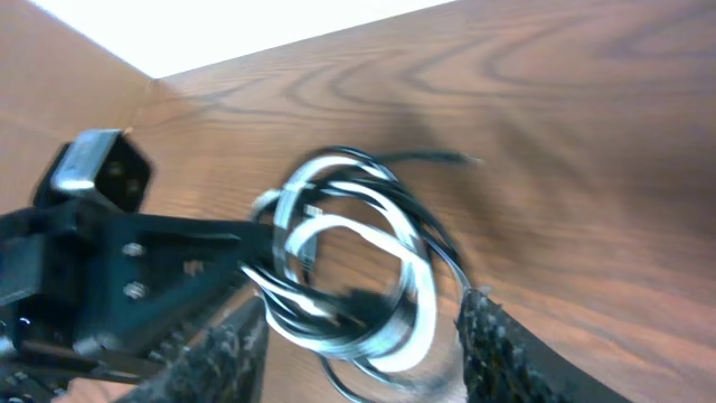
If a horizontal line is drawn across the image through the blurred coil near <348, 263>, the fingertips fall below it.
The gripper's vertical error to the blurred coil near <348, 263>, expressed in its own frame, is 14.2 centimetres down.
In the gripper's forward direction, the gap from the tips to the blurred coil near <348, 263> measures 23.9 centimetres.
